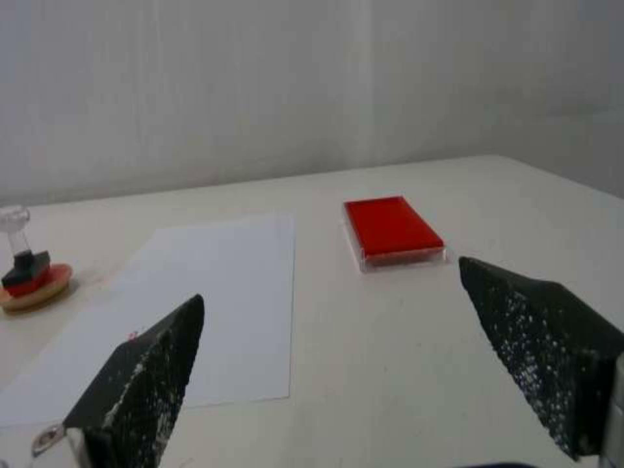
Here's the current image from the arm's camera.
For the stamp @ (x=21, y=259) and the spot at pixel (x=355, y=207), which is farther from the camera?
Between the stamp @ (x=21, y=259) and the spot at pixel (x=355, y=207), the object deeper in the scene is the spot at pixel (x=355, y=207).

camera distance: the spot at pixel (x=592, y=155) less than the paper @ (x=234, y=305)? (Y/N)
N

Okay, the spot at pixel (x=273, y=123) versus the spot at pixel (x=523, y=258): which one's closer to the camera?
Of the spot at pixel (x=273, y=123) and the spot at pixel (x=523, y=258), the shallower in depth is the spot at pixel (x=523, y=258).

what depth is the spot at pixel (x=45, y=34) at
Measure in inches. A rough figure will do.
Along the camera's viewing axis, the spot at pixel (x=45, y=34) is 23 inches out.

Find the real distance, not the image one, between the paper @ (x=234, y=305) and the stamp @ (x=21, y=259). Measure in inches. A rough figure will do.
The actual distance between the paper @ (x=234, y=305) and the stamp @ (x=21, y=259) is close to 9 inches.

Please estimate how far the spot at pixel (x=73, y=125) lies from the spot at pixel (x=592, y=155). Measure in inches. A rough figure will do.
From the spot at pixel (x=73, y=125) to the spot at pixel (x=592, y=155) it is 43 inches.

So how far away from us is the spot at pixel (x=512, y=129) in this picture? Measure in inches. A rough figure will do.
From the look of it, the spot at pixel (x=512, y=129) is 27 inches from the camera.

